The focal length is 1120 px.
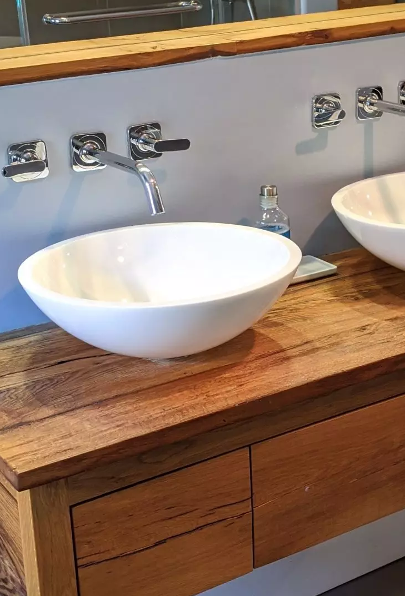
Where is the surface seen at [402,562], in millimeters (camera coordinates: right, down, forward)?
(415, 548, 2337)

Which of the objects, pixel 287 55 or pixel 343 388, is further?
pixel 287 55

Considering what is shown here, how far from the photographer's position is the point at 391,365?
5.21ft

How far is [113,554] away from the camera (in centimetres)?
147

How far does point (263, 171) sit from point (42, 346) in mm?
521

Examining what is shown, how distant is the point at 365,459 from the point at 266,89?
0.67 metres

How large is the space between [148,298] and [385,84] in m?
0.65

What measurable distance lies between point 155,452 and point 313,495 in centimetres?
29

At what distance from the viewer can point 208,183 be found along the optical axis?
1.91 m

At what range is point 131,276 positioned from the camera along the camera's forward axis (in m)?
1.75

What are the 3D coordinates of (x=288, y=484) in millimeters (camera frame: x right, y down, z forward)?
(122, 261, 1586)

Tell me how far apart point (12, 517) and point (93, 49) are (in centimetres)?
80

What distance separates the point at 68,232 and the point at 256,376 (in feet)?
1.47

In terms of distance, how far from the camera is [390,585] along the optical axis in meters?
2.26

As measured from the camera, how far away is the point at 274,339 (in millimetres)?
1660

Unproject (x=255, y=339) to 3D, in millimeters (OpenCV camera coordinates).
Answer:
(79, 61, 1660)

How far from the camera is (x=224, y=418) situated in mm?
1456

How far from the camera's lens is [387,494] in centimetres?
169

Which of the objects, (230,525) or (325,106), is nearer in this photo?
(230,525)

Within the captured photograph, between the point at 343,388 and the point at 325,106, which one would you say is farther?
the point at 325,106

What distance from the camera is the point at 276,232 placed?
1916 mm
